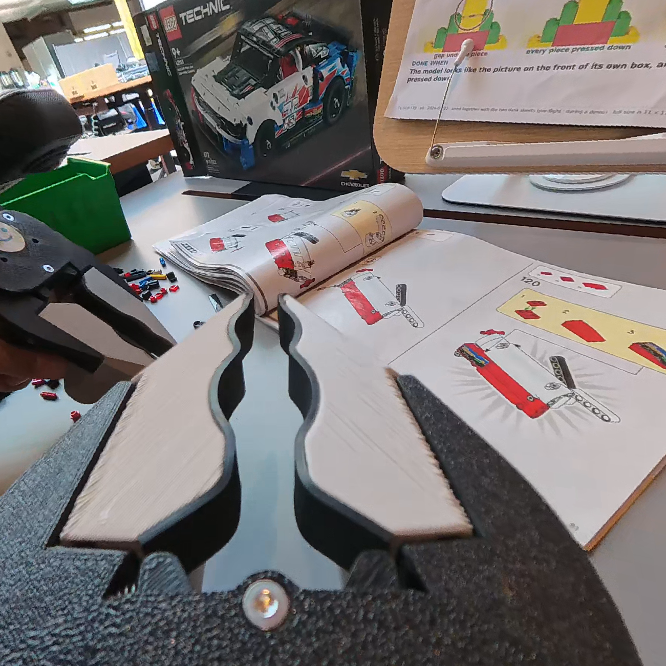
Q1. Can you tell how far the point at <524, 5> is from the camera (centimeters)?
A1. About 36.1 cm from the camera.

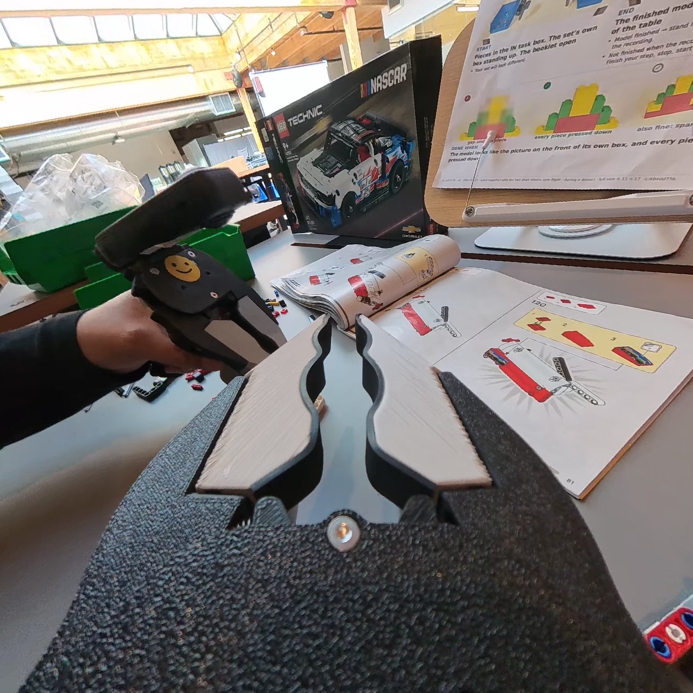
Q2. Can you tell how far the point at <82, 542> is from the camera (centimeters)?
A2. About 21.6 cm from the camera.

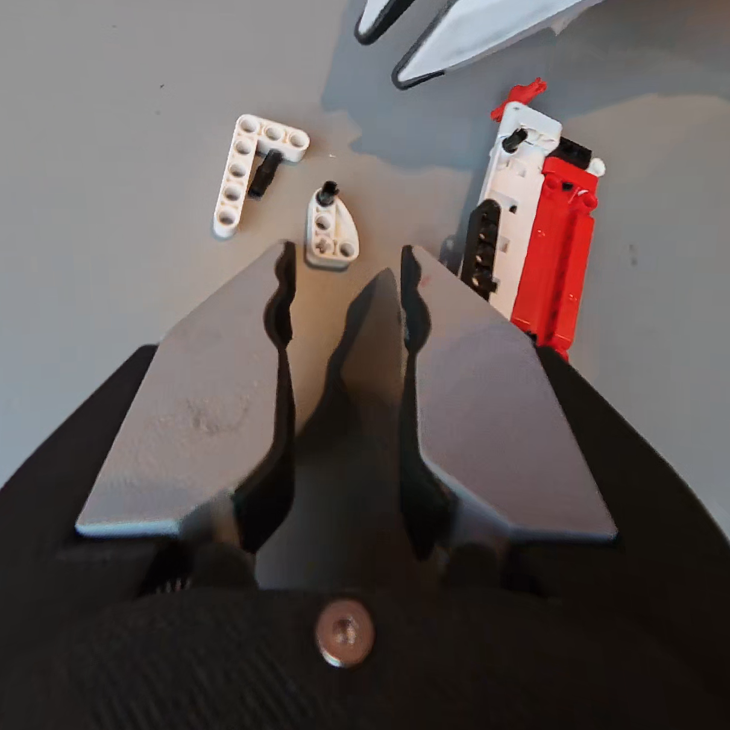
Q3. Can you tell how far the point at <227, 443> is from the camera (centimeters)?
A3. About 7.6 cm from the camera.

